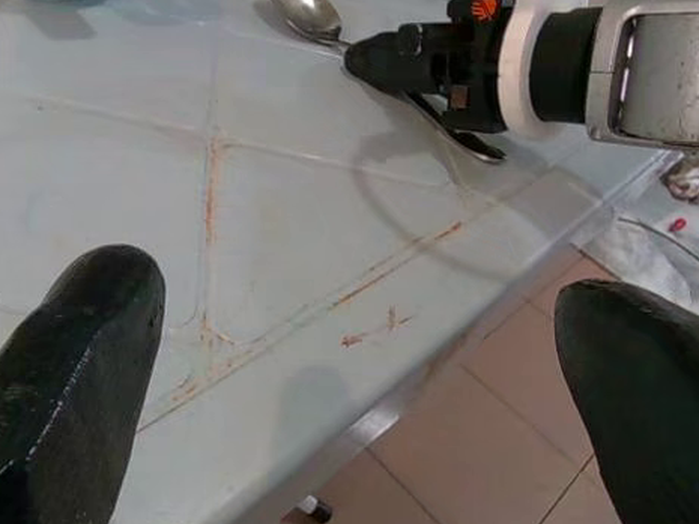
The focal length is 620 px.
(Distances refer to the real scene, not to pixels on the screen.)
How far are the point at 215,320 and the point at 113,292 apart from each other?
0.104m

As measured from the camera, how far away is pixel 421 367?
0.196m

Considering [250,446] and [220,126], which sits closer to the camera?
[250,446]

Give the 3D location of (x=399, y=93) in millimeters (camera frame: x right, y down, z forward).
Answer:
(25, -86, 312)

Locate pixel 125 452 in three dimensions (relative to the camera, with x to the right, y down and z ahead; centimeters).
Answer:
(-3.1, 2.6, 8.3)

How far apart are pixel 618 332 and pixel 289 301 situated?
0.405 ft

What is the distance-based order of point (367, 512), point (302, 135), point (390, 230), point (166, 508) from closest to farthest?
point (166, 508)
point (390, 230)
point (302, 135)
point (367, 512)

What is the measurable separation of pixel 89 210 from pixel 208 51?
0.449 ft

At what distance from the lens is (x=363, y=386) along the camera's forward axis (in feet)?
0.589

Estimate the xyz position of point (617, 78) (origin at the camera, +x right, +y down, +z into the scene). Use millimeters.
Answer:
(98, -67, 226)

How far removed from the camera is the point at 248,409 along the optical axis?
0.536 feet

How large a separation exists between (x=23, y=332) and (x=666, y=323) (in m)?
0.078

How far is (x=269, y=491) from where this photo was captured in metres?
0.150

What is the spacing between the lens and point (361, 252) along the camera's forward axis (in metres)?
0.222

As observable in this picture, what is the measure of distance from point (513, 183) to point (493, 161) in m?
0.016

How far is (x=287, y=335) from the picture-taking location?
0.609 ft

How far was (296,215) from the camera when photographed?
0.228 meters

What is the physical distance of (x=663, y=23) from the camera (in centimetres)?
21.2

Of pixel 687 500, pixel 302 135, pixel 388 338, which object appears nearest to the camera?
pixel 687 500

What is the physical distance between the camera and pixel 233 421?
0.159m

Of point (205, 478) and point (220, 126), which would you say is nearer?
point (205, 478)

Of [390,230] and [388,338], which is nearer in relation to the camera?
[388,338]
